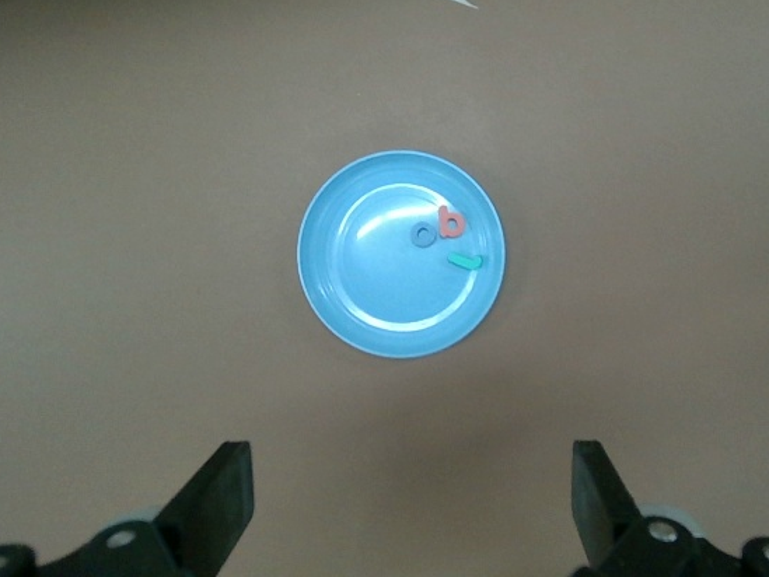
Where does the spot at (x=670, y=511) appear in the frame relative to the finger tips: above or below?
Below

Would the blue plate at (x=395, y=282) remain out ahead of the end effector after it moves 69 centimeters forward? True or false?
False

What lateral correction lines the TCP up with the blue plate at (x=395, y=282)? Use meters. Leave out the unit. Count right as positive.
-0.042

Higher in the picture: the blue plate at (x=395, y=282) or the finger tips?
The blue plate at (x=395, y=282)

